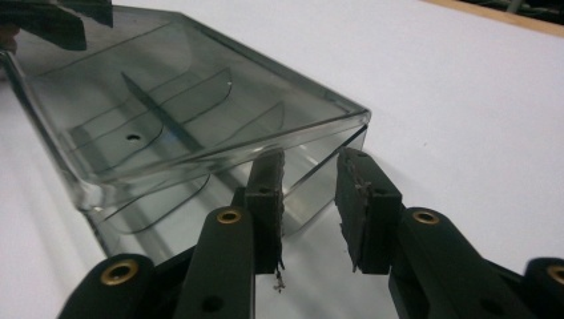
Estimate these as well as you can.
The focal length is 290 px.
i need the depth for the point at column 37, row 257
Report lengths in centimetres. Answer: 15.4 centimetres
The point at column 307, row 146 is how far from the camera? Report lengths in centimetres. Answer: 19.1 centimetres
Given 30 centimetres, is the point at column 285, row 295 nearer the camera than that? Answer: yes
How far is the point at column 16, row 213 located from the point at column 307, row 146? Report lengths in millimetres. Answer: 182 millimetres
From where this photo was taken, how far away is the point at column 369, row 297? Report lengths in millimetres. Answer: 133 millimetres
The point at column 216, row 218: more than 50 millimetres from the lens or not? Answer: yes
